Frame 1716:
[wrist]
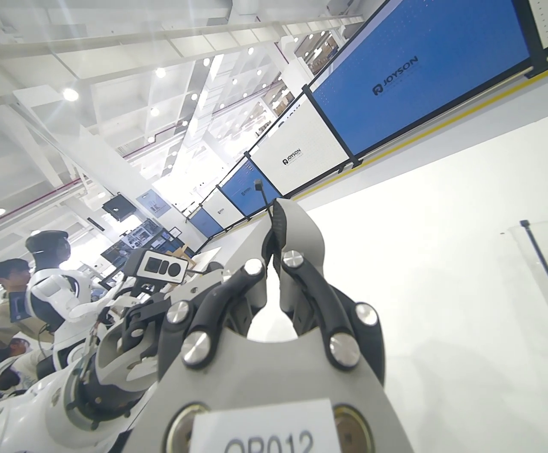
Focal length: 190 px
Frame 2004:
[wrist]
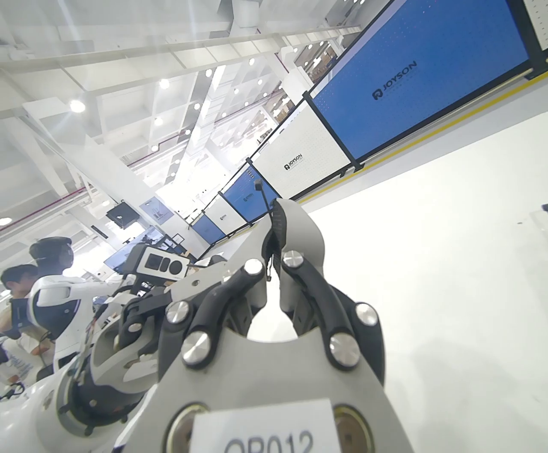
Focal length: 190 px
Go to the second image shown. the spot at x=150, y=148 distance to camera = 4.56m
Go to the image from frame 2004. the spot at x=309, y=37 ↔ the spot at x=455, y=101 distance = 5.08m
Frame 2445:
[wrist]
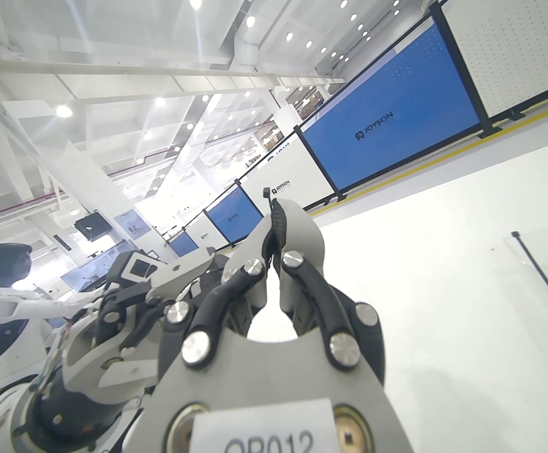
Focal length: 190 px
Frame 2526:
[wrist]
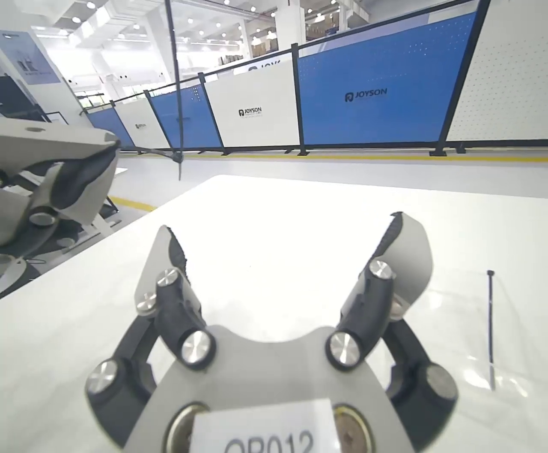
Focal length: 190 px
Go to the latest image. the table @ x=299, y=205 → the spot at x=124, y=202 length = 2.62m
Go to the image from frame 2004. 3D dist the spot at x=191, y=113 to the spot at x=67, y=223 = 3.59m
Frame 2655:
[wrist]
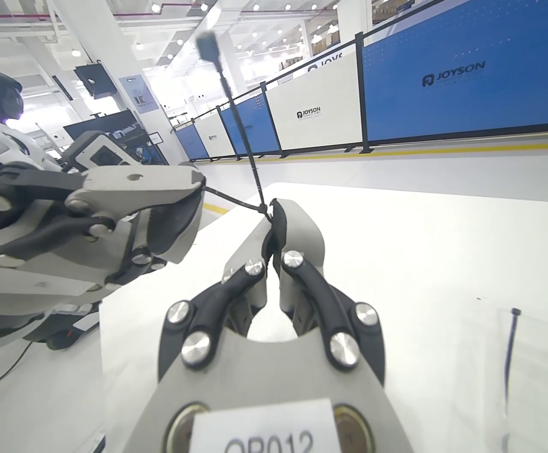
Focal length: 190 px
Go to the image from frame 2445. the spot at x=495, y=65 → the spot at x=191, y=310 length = 1.96m
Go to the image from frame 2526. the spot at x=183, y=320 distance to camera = 0.07m
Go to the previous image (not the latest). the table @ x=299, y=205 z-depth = 0.43m
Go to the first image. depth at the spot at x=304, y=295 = 0.08m
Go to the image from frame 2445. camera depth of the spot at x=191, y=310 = 0.07m
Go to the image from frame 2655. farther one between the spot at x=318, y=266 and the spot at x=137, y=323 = The spot at x=137, y=323
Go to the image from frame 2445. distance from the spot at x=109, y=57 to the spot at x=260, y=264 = 4.15m
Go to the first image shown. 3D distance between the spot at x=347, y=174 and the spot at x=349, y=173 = 0.02m
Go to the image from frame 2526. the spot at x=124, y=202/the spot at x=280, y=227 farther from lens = The spot at x=124, y=202
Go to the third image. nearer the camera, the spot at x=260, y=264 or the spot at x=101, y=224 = The spot at x=260, y=264
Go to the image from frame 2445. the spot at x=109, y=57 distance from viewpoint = 2.63m
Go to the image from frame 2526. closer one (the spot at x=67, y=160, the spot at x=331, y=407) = The spot at x=331, y=407
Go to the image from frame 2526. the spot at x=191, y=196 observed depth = 0.55m
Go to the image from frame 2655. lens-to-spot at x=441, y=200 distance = 0.36m
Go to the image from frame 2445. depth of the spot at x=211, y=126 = 5.23m
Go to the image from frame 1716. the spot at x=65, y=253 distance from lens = 1.10m
